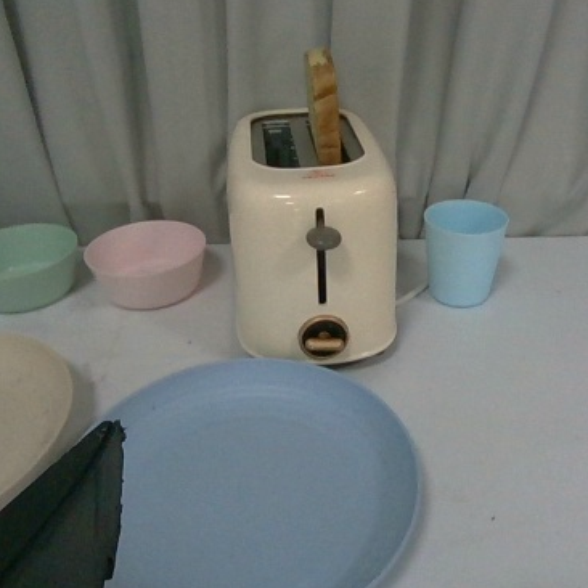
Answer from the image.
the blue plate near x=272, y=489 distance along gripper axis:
8.8 inches
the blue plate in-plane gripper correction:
left 1.3 inches; down 10.4 inches
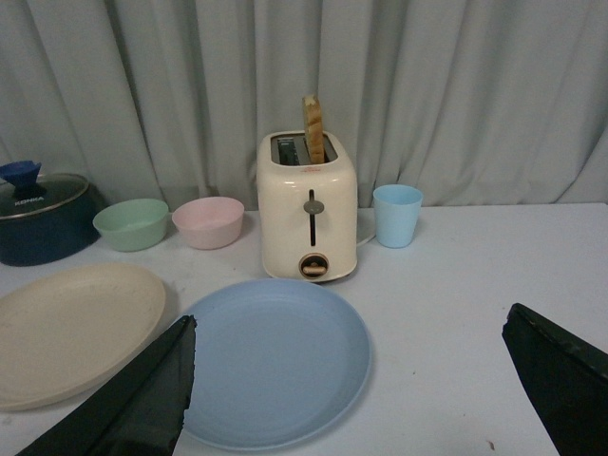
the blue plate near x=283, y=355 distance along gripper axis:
8.8 inches
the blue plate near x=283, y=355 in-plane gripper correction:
left 1.3 inches; down 10.4 inches
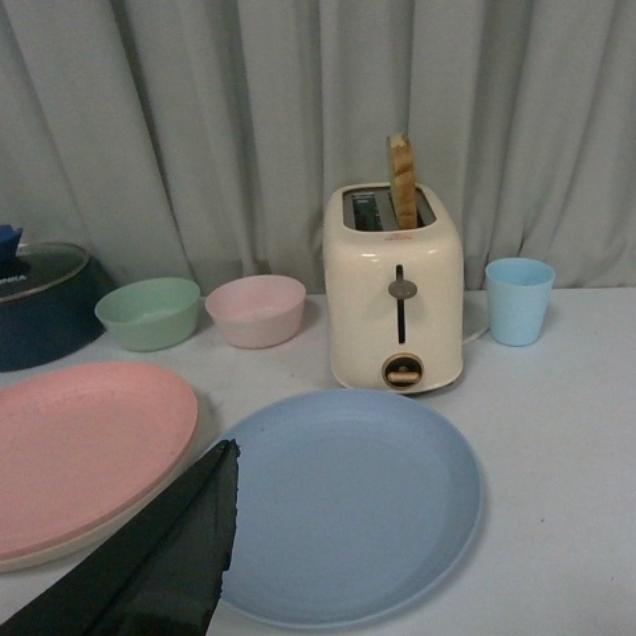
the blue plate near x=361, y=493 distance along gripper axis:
8.9 inches
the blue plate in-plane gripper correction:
left 1.3 inches; down 10.4 inches
